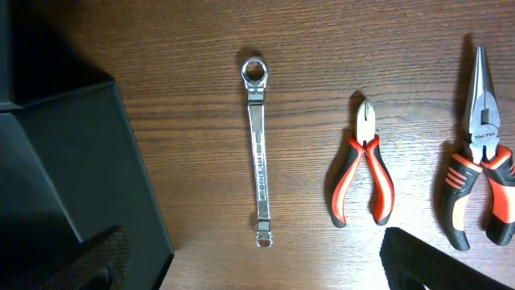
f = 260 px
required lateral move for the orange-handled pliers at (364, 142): right
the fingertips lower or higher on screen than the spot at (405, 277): higher
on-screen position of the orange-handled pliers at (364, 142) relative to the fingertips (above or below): above
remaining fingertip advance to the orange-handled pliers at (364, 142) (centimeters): 10.4
